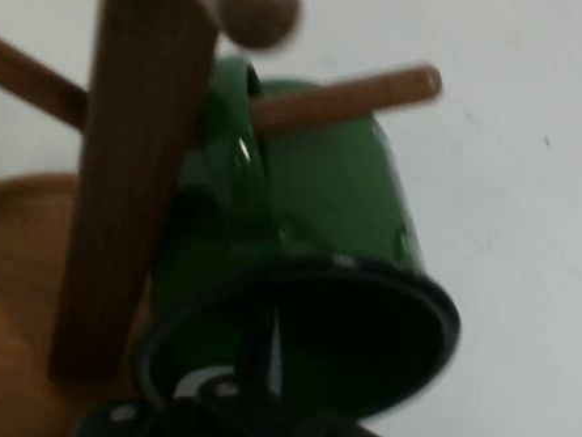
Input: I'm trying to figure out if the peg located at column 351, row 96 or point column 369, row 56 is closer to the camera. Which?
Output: Closer: the peg located at column 351, row 96
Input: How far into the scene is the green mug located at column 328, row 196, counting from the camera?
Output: Depth: 194 mm.
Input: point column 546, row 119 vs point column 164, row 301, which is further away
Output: Point column 546, row 119 is further.
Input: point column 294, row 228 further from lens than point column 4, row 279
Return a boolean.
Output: False
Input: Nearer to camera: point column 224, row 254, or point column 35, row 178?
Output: Point column 224, row 254, it seems.
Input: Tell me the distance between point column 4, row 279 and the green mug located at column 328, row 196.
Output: About 150 mm.
